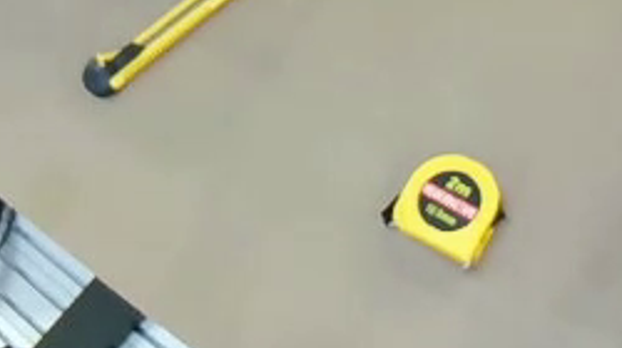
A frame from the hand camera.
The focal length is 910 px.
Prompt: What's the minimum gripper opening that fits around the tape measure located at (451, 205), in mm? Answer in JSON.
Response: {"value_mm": 60}

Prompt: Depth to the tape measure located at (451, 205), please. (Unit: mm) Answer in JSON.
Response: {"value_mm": 534}

